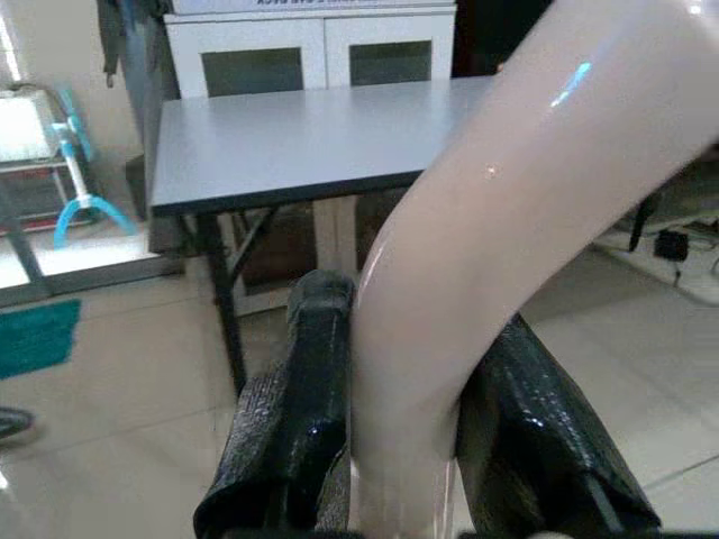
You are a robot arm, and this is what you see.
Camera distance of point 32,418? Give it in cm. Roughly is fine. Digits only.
97

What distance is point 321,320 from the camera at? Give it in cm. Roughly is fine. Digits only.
7

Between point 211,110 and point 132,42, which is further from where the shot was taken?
point 132,42

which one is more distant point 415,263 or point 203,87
point 203,87

